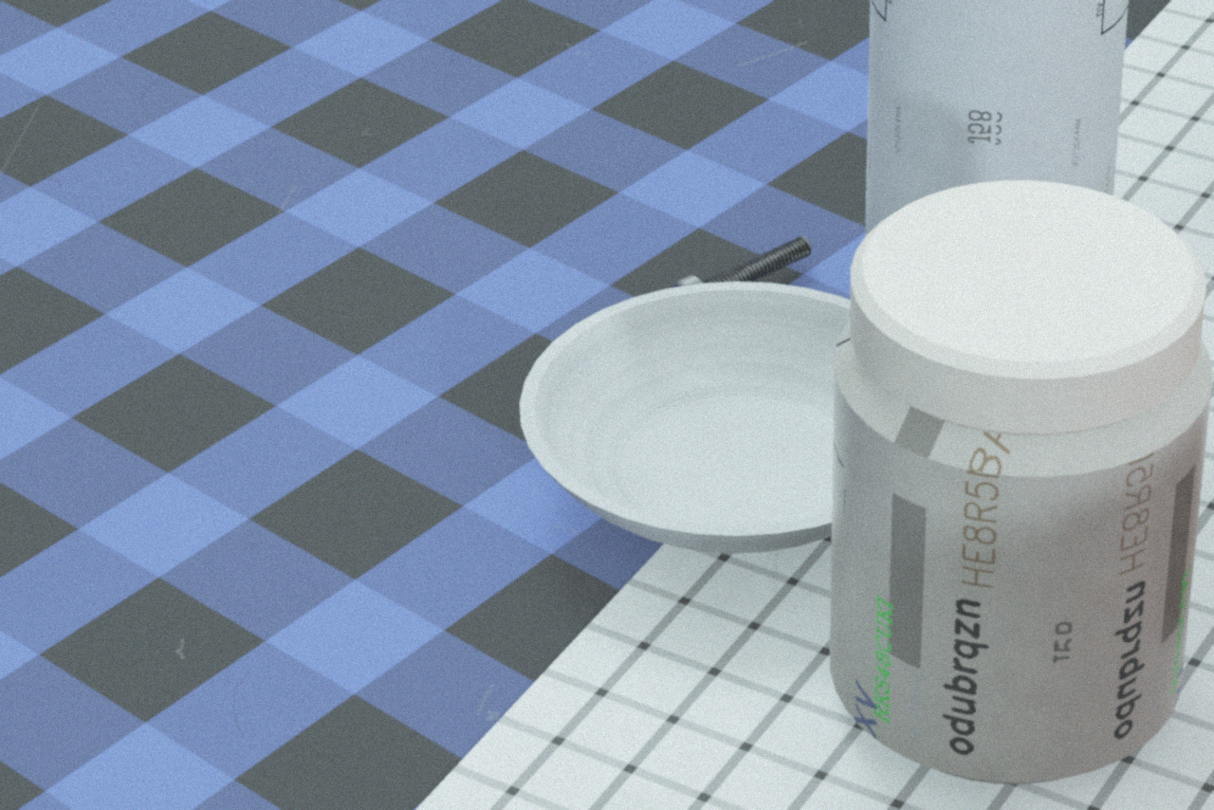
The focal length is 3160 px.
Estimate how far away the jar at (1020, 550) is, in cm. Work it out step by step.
Actual size ≈ 10.7 cm
Endpoints: (1017, 784), (1026, 182)
Apparent size = √((1026 − 1017)² + (784 − 182)²) = 602 px
Distance = focal length × actual size / apparent size = 3160 × 10.7 / 602 = 56.2 cm
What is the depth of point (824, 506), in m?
0.632
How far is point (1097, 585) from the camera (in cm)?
53.8
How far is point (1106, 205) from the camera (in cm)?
55.2
